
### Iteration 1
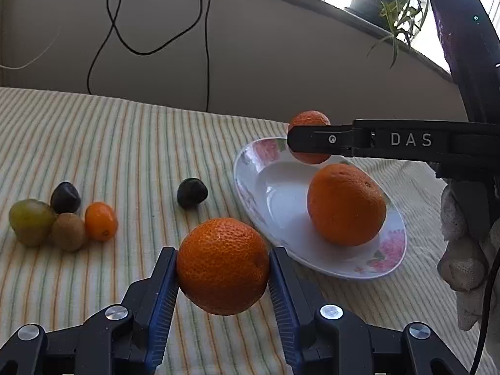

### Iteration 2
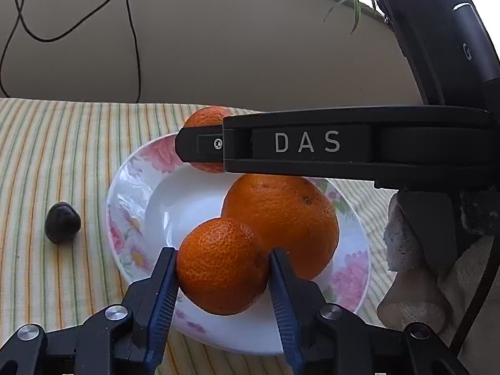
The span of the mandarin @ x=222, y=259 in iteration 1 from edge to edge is 34 mm.
